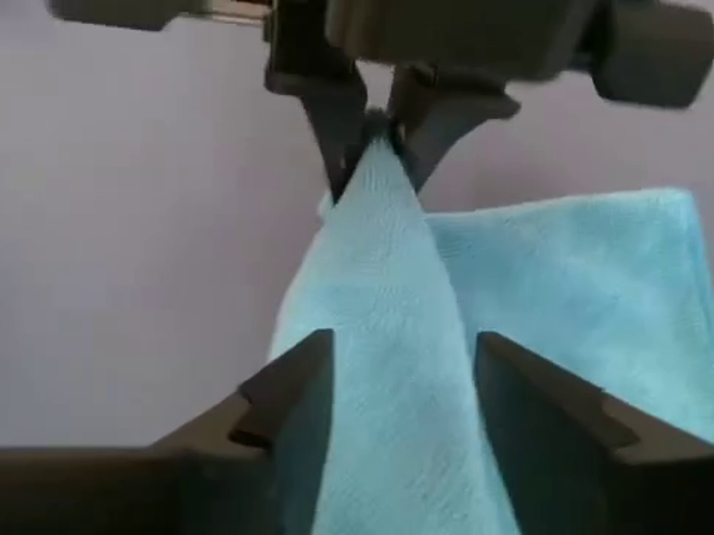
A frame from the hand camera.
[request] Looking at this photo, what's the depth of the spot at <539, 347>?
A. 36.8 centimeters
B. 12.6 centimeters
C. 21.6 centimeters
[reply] C. 21.6 centimeters
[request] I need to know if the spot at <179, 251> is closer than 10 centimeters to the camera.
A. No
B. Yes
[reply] A. No
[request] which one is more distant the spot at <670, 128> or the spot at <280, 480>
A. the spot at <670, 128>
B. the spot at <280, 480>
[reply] A. the spot at <670, 128>
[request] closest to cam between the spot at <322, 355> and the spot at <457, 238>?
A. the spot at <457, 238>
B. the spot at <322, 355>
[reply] B. the spot at <322, 355>
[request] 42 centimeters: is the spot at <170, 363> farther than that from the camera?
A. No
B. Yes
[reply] A. No
